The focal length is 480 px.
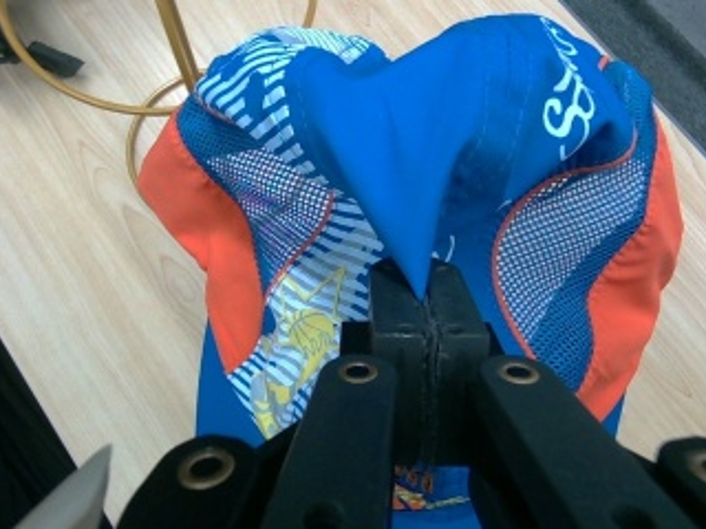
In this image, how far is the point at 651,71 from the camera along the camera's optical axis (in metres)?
1.218

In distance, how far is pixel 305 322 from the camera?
13.0 centimetres

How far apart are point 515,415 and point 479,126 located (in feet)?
0.205

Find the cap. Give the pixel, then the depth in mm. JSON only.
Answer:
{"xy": [400, 166], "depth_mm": 101}

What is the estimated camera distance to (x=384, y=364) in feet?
0.241

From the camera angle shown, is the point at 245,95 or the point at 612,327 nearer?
the point at 245,95

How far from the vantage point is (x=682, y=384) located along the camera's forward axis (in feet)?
1.299

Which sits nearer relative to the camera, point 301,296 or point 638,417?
point 301,296

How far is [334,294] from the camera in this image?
123 millimetres

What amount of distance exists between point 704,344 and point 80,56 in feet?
2.013

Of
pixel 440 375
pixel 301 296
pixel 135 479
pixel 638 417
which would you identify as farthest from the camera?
pixel 638 417

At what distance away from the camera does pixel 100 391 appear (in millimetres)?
363

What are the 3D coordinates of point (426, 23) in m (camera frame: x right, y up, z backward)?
(0.074, 0.240, -0.473)

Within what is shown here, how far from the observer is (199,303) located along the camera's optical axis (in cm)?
38.6

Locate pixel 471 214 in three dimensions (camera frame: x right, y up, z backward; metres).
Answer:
(0.029, 0.012, -0.116)

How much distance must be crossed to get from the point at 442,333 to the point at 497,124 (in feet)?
0.162

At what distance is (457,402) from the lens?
8.1cm
